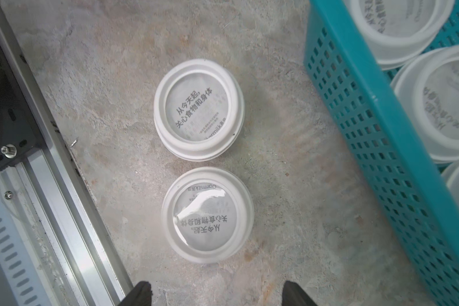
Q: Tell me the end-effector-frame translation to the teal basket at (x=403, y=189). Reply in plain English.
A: The teal basket is 138 mm right, 16 mm up and 64 mm forward.
